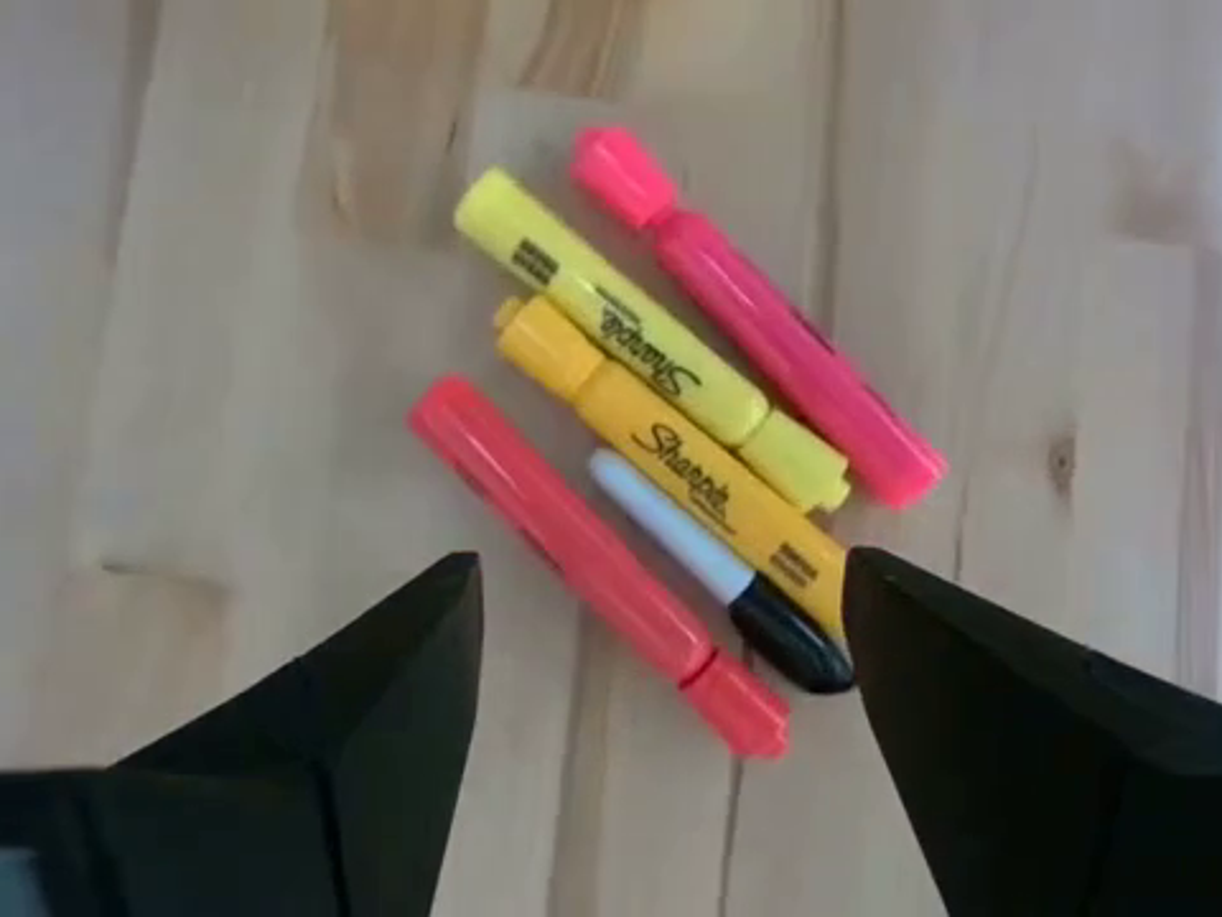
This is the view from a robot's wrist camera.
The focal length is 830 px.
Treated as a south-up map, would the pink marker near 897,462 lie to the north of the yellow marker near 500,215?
yes
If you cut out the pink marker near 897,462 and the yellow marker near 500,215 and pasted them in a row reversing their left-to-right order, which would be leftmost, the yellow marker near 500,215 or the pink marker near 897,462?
the pink marker
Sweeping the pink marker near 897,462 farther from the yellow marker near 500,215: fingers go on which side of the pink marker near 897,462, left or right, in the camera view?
left
